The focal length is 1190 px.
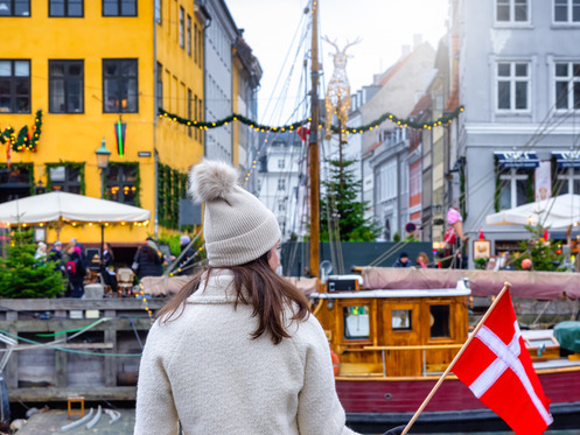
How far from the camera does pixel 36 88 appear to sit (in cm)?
3514

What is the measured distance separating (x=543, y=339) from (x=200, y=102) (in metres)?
29.5

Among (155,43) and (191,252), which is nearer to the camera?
(191,252)

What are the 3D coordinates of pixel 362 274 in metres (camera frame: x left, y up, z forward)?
(-1.32, -1.04, 21.84)

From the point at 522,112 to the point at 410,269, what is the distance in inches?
662

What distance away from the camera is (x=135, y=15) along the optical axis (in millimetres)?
35323

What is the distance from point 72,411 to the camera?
20.8 m

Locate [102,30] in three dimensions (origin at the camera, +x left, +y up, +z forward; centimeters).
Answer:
(558, 554, 3534)

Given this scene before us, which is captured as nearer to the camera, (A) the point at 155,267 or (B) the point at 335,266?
(A) the point at 155,267

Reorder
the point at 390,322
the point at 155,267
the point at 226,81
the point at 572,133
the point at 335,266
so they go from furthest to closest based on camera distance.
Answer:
1. the point at 226,81
2. the point at 572,133
3. the point at 335,266
4. the point at 155,267
5. the point at 390,322

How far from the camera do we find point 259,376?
3258mm

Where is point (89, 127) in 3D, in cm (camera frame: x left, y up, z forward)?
(596, 267, 3529)

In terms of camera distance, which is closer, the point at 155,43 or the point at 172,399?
the point at 172,399

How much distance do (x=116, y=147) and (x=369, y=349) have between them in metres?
19.4

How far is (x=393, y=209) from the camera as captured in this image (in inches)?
2915

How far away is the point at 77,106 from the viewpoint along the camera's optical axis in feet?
116

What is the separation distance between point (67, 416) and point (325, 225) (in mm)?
19428

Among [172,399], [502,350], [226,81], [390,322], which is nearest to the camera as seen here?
[172,399]

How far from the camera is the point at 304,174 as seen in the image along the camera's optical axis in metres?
29.5

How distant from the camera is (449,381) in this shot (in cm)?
1752

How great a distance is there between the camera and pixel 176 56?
39.9 meters

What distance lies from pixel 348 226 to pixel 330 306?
1997 cm

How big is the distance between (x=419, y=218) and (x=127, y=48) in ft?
95.6
